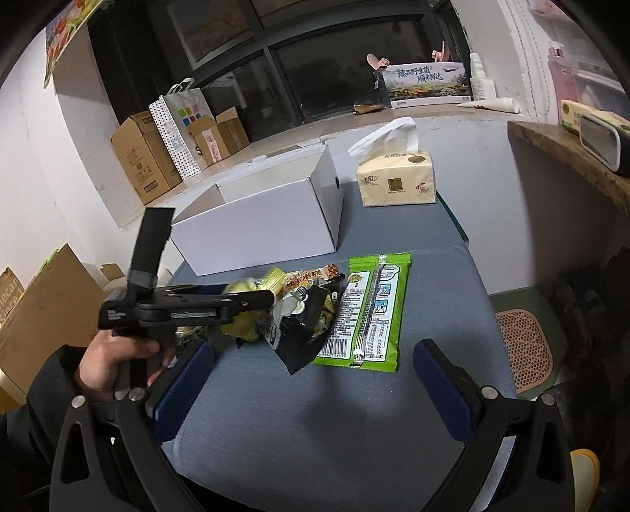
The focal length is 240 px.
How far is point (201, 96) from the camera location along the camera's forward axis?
85.0 cm

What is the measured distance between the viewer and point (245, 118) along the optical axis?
956 millimetres

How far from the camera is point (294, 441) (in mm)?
172

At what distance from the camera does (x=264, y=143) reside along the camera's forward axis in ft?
2.57

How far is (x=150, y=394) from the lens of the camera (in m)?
0.06

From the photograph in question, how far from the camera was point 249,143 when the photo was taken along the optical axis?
100.1cm

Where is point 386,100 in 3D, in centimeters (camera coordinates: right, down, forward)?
(26.6, -60.0, 65.8)

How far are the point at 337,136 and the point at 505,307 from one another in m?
0.83

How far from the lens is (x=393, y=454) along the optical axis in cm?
13.9

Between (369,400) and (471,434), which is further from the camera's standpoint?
(369,400)

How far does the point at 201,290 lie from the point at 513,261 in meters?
0.85

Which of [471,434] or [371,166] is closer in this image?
[471,434]

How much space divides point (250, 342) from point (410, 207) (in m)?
0.33

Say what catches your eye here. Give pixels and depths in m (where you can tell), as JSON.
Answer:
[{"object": "floor mat", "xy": [523, 350]}, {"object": "tissue pack", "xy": [398, 177], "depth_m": 0.357}, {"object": "open white box", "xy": [267, 220], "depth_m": 0.332}, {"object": "dotted paper bag", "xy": [177, 130], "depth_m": 0.732}, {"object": "green packet", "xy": [370, 310], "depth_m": 0.229}, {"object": "wooden shelf", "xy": [567, 157]}]

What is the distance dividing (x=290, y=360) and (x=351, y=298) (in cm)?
9.0

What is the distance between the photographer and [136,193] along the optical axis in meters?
0.87

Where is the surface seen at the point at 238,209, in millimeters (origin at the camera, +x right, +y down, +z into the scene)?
(-103, -89, 326)
